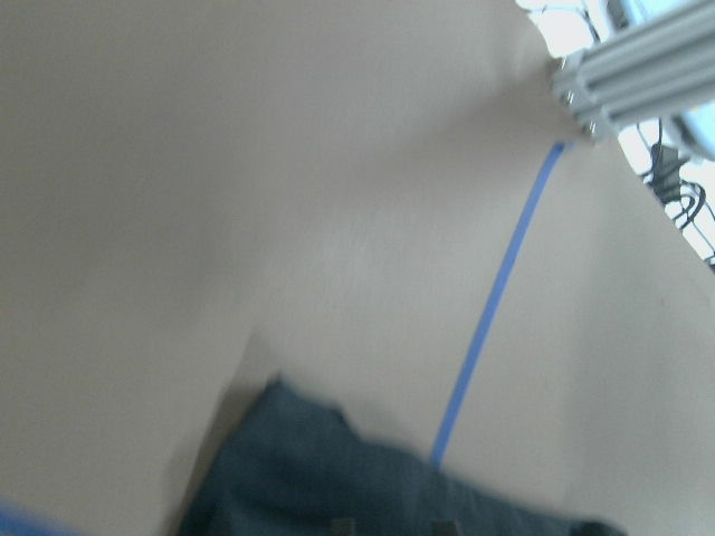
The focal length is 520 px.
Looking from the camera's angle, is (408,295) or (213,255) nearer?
(213,255)

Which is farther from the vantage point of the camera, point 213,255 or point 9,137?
point 213,255

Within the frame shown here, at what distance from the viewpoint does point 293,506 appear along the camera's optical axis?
0.248 meters

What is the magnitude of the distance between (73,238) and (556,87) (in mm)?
372

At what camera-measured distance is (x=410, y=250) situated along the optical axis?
12.45 inches

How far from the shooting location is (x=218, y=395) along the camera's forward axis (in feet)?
0.787

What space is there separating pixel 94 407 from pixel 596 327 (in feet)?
1.163

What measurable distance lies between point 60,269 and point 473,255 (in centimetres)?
23.9

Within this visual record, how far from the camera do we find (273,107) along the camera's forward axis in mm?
280

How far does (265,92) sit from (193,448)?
18.3 centimetres

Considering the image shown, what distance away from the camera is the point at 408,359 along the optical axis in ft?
0.985

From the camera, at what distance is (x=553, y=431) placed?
0.361m

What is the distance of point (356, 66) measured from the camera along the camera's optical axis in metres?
0.316

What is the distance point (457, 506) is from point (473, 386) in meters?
0.070

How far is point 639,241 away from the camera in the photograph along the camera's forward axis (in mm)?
464

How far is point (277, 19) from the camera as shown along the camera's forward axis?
29.0 cm

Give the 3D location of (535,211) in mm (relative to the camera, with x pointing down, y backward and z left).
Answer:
(-44, -388, -132)

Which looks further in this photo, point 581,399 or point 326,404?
point 581,399

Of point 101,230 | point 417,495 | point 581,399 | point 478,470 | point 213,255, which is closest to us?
point 101,230

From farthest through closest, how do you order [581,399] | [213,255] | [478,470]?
[581,399]
[478,470]
[213,255]

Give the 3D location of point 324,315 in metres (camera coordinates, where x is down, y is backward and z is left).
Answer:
(0.024, -0.275, 0.018)

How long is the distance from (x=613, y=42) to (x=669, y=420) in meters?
0.316

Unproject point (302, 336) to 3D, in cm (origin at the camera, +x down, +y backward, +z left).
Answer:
(3.4, -26.6, 2.9)
